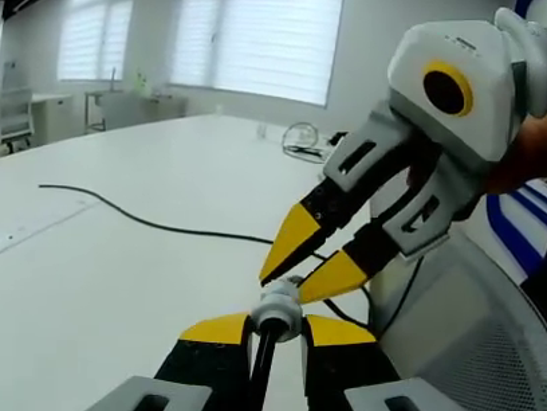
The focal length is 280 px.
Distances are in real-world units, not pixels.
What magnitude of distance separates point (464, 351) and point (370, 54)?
93.44 inches

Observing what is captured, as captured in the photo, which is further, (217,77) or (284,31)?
(217,77)

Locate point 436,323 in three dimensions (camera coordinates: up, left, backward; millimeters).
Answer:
(-142, -192, -277)

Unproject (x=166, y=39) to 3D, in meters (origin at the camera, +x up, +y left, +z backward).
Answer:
(1.826, 1.198, -2.613)

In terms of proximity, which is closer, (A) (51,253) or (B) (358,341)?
(B) (358,341)

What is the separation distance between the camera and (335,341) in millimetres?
87

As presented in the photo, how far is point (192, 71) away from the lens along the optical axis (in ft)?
8.658

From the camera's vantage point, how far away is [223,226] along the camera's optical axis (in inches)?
22.38

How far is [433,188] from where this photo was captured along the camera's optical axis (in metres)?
0.142

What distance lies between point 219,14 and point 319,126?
5.096 ft

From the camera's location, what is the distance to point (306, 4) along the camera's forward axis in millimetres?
2070

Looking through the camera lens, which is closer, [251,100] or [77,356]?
[77,356]

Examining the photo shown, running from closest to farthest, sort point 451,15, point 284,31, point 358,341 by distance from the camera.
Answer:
point 358,341, point 451,15, point 284,31

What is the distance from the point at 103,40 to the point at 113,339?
4.157 m

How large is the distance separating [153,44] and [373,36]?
238.8 cm

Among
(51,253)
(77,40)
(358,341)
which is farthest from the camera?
(77,40)

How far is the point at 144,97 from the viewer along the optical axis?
278.0 cm

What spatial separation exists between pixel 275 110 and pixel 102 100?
1544mm

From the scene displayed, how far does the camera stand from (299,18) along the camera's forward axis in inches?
84.00

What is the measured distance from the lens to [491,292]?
0.719ft

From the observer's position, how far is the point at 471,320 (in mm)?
229

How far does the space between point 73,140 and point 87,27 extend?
3622 mm

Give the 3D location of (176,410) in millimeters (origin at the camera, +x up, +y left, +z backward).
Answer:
(-49, 23, -52)
